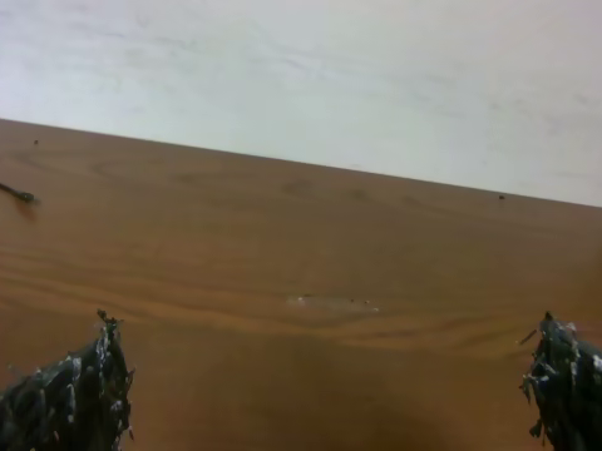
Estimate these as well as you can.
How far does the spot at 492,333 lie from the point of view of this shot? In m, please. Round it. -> 0.35
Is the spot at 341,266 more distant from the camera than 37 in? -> No.
